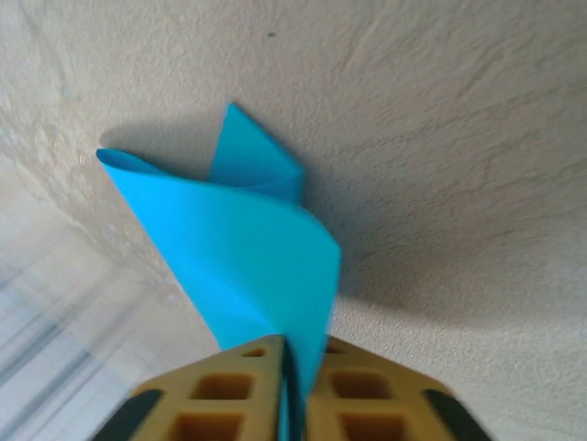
the sheet @ column 249, row 258 range from camera:
91 mm
farther of point column 254, row 352 and point column 159, row 220:
Point column 159, row 220
point column 404, row 174 vs point column 520, row 385 closest:
Point column 404, row 174
point column 351, row 294 distance from viewpoint:
94 mm
est. distance point column 351, row 294 to the sheet @ column 249, row 258:
28 mm
viewer distance to point column 415, row 251:
73 mm
